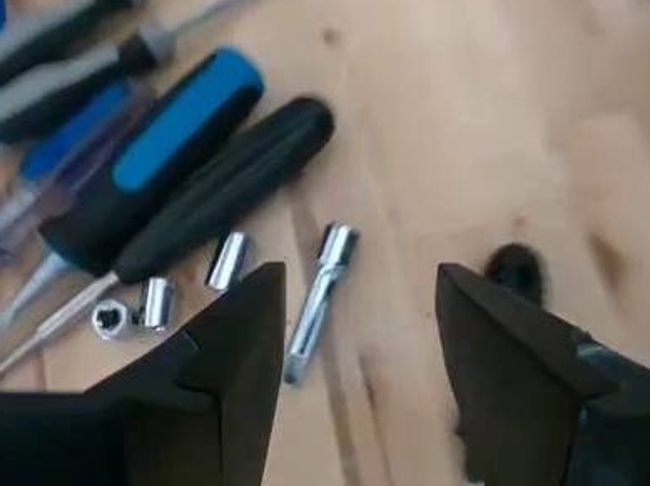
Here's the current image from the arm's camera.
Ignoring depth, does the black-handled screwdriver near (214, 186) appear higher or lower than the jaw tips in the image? Higher
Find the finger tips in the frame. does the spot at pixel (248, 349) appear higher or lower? Lower
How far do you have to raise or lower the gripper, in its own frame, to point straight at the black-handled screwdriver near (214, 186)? 1.0 in down
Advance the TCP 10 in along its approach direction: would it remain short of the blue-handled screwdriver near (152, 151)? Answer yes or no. No
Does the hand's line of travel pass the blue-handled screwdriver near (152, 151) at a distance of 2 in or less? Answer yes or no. No
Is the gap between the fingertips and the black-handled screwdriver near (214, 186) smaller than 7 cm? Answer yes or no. No
